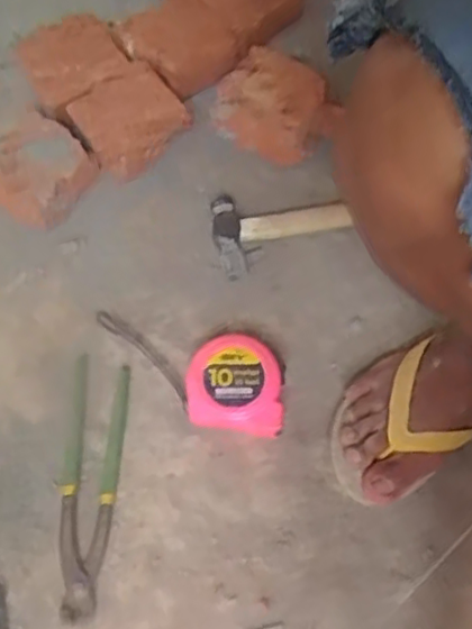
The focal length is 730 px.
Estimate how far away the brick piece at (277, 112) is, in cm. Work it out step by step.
Opposite edges: (221, 80), (333, 132)
Actual size ≈ 13.5 cm
Size in the image = √((333 − 221)² + (132 − 80)²) = 123 px
Distance from the camera = focal length × actual size / size in the image = 730 × 13.5 / 123 = 80.1 cm
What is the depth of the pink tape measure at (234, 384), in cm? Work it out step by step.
Opposite edges: (234, 332), (234, 431)
Actual size ≈ 9.0 cm
Size in the image = 431 − 332 = 99 px
Distance from the camera = focal length × actual size / size in the image = 730 × 9.0 / 99 = 66.4 cm
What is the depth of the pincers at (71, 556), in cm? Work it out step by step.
Opposite edges: (120, 368), (87, 616)
Actual size ≈ 21.8 cm
Size in the image = √((120 − 87)² + (616 − 368)²) = 250 px
Distance from the camera = focal length × actual size / size in the image = 730 × 21.8 / 250 = 63.7 cm
